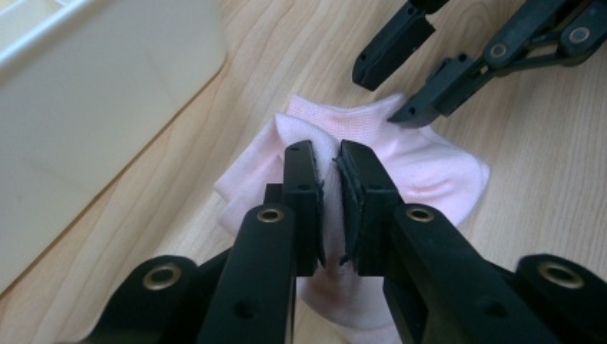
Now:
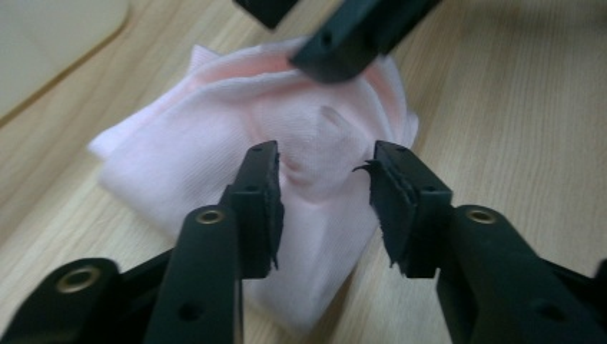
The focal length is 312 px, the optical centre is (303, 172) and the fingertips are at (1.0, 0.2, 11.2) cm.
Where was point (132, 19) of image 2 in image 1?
[228, 60]
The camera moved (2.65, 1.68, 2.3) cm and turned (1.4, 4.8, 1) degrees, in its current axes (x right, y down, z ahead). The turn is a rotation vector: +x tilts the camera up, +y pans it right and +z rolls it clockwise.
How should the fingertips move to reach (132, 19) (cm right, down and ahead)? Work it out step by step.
Match in image 1: (228, 60)
Lens distortion: small
Without the rotation = (228, 60) rotated by (-1.4, -4.8, -1) degrees = (199, 68)
Parallax in x = 199 − 132 = 67 px
Pixels from centre = 199 − 303 = -104 px
Depth = (focal length × move right − pixels from centre × move ahead) / parallax = (312 × 2.65 − (-104) × 2.3) / 67 = (826.8 − (-239.2)) / 67 = 1066 / 67 = 15.9 cm
Right of the camera = (x − centre x) × depth / focal length = (132 − 303) × 15.9 / 312 = -8.7 cm
Down from the camera = (y − centre y) × depth / focal length = (19 − 172) × 15.9 / 312 = -7.8 cm
From the fingertips = (right, down, depth) − fingertips = (-8.7, -7.8, 15.9) − (1.0, 0.2, 11.2) = (-9.7, -8.0, 4.7) cm
Between the fingers? no
